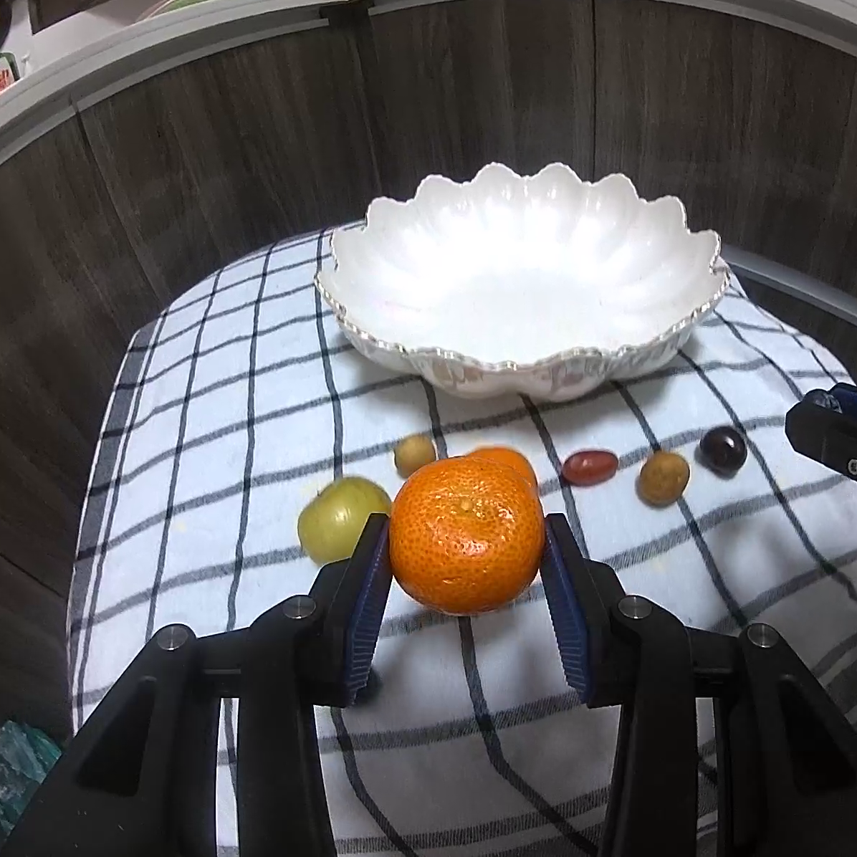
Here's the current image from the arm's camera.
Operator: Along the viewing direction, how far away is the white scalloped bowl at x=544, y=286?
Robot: About 34.0cm.
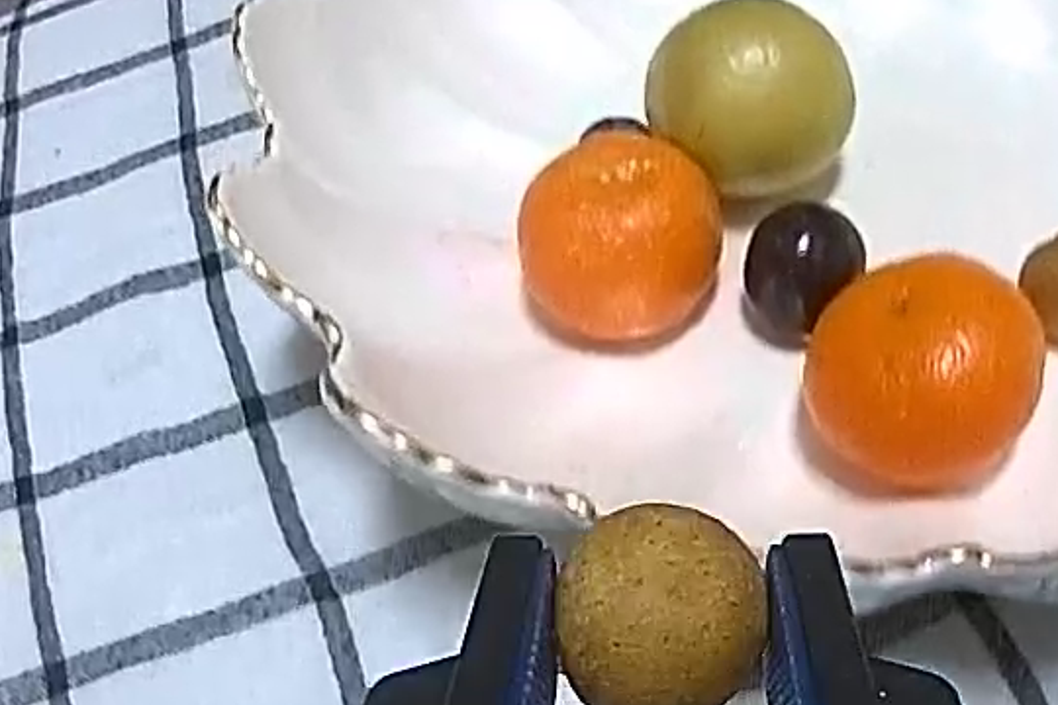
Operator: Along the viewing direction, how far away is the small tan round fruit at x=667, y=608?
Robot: About 11.2cm.
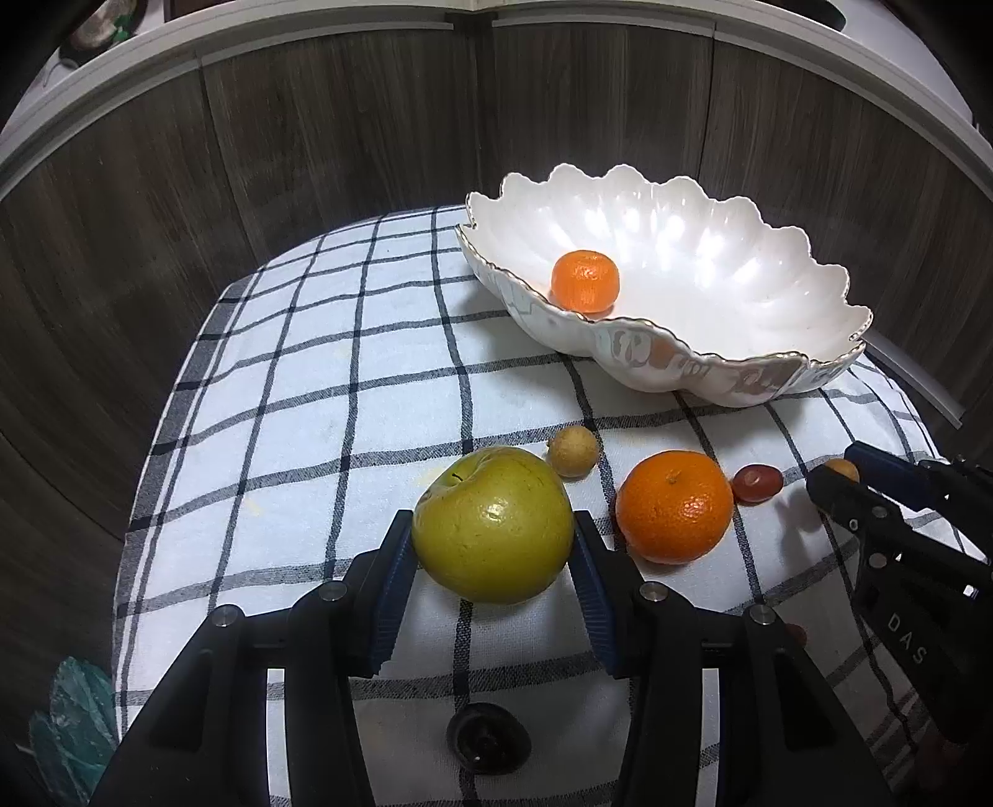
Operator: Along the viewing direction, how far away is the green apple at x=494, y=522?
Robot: About 9.1cm.
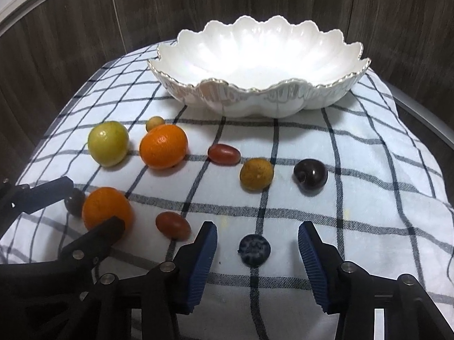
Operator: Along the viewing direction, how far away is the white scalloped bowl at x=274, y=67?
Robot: About 30.9cm.
